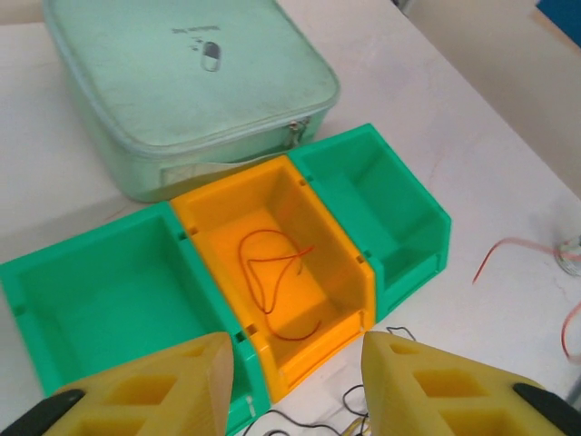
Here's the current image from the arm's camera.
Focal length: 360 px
To bring the tool in line with the orange bin at <260, 213>, nudge it left.
The green plastic bin at <392, 218> lies to the gripper's right.
